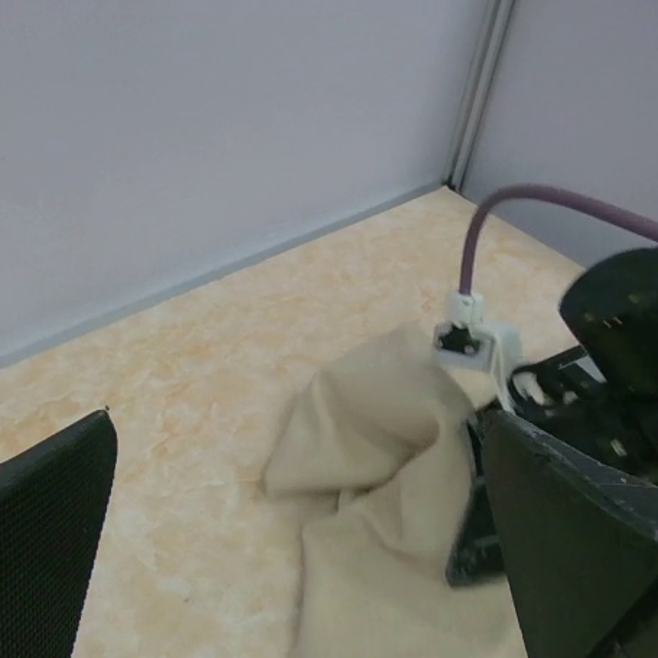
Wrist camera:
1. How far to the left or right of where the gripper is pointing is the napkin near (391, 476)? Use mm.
76 mm right.
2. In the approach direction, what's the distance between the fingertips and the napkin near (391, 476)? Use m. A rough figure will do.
0.17 m.
